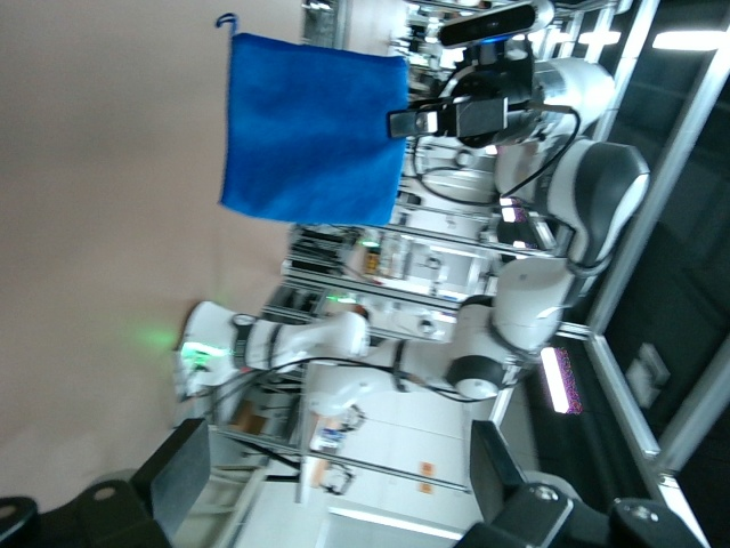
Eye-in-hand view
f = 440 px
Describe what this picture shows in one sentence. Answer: A white robot arm with a black gripper is holding a blue cloth beside a plain beige surface, with metal framing and workshop clutter in the background and another gripper's dark fingers at the edge of the view.
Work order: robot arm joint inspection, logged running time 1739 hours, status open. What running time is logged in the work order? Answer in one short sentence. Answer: The logged running time is 1739 hours.
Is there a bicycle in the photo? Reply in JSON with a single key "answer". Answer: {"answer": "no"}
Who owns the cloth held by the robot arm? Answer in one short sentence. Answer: The photo doesn't show who owns the cloth, so I can't tell.
please estimate depth for the towel located at (314, 128)
Use inches. Answer: The z-distance from the camera to the towel located at (314, 128) is 16.8 in.
